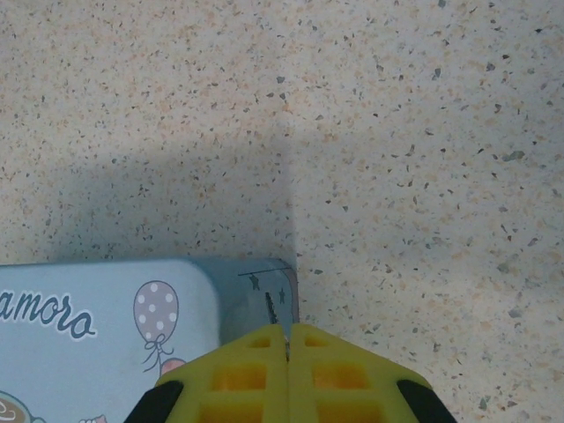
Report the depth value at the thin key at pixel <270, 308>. 122 mm
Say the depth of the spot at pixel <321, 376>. 73 mm
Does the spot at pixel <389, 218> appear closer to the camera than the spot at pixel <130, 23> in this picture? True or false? True
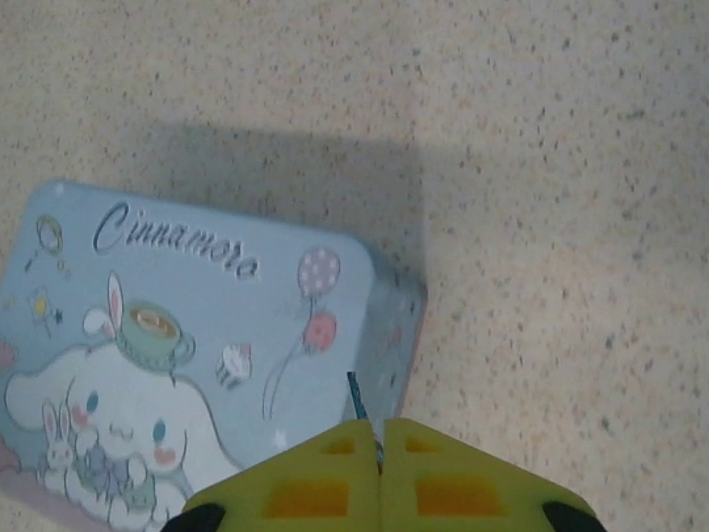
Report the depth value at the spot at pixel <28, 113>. 368 mm
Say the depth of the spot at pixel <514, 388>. 213 mm
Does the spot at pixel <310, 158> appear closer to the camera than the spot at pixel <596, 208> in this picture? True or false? False
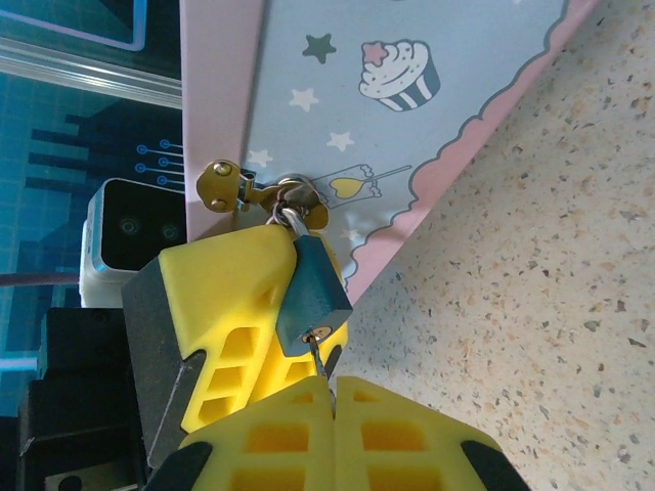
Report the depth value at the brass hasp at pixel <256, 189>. 117 mm
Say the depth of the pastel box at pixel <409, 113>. 95 mm
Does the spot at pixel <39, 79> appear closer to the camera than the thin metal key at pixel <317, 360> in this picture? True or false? False
